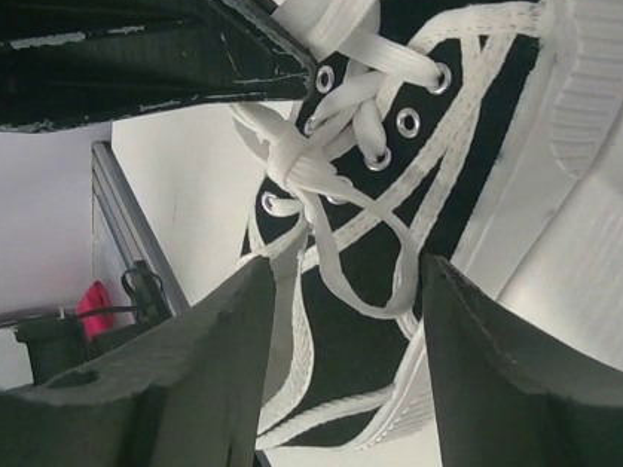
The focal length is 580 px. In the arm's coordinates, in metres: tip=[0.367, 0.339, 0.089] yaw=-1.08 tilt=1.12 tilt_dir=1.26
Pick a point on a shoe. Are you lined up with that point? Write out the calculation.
Shoe: pixel (475, 23)
Spot straight below the gripper: (433, 251)
Error right in the image ≈ 0.012 m
Error up in the image ≈ 0.061 m
Image right, in the arm's axes = (cos(yaw), sin(yaw)) = (cos(-1.08), sin(-1.08)) = (0.471, -0.882)
Image up, in the arm's axes = (-sin(yaw), cos(yaw)) = (0.882, 0.471)
Move = error right × image right + error up × image up = 0.012 × (0.471, -0.882) + 0.061 × (0.882, 0.471) = (0.059, 0.018) m
New position = tip + move = (0.367, 0.339) + (0.059, 0.018) = (0.426, 0.357) m
Distance to move = √(0.059² + 0.018²) = 0.062 m
Lined up (within 0.02 m)? 0.062 ≥ 0.02, so no
